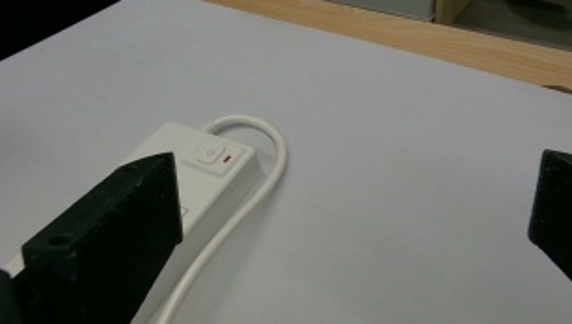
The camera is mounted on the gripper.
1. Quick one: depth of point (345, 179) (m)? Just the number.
0.281
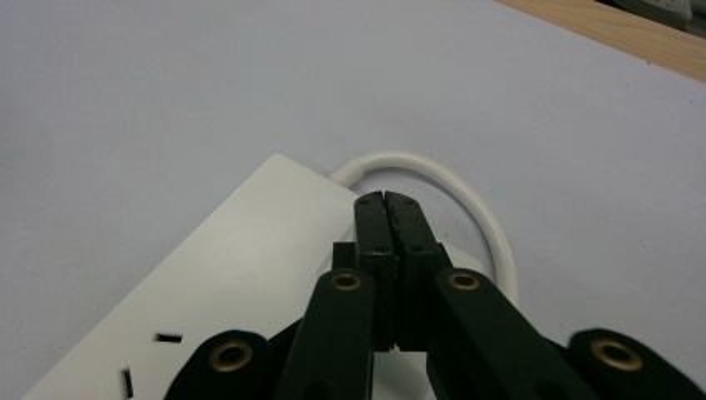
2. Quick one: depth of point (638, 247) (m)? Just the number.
0.143
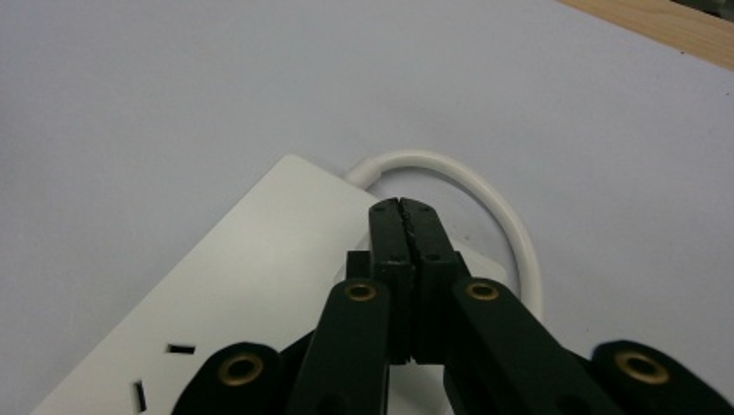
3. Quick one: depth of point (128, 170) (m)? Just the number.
0.161
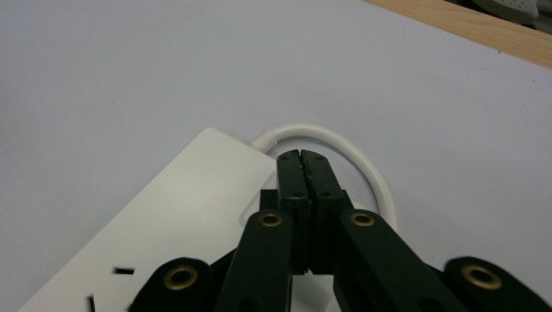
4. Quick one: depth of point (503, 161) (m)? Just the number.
0.155
